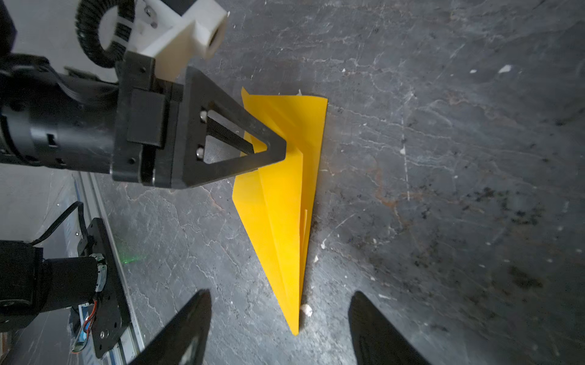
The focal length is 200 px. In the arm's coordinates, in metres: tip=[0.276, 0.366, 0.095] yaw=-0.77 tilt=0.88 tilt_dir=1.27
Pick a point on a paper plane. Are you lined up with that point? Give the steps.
Paper plane: pixel (285, 195)
Spot straight below the gripper: (326, 277)
Error right in the image: about -0.032 m
Error up in the image: about 0.065 m
Image right, in the arm's axes = (cos(yaw), sin(yaw)) = (cos(-0.77), sin(-0.77)) = (0.718, -0.696)
Image up, in the arm's axes = (-sin(yaw), cos(yaw)) = (0.696, 0.718)
Move = error right * image right + error up * image up = -0.032 * (0.718, -0.696) + 0.065 * (0.696, 0.718) = (0.022, 0.069) m
Target = tip + move = (0.276, 0.366) + (0.022, 0.069) = (0.298, 0.435) m
Distance to move = sqrt(0.022^2 + 0.069^2) = 0.072 m
Lined up (within 0.02 m)? 0.072 >= 0.02, so no
